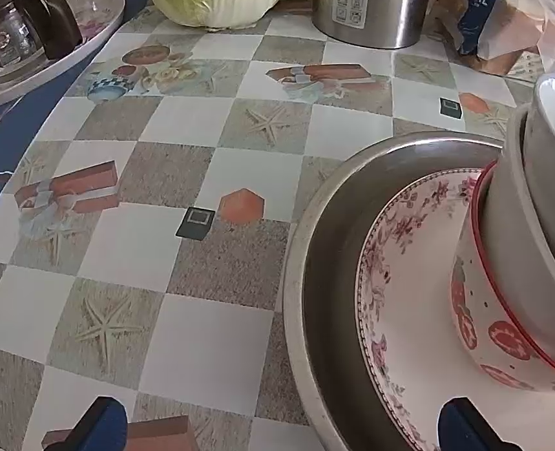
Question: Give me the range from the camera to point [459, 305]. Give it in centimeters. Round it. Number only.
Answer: 15

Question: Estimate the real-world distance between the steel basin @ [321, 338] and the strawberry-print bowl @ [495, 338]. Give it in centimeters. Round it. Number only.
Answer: 7

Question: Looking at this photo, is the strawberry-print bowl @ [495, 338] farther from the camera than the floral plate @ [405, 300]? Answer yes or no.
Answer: No.

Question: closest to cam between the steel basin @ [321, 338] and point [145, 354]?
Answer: steel basin @ [321, 338]

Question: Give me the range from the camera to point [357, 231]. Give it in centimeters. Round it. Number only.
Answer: 18

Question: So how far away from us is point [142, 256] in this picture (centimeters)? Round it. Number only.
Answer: 24

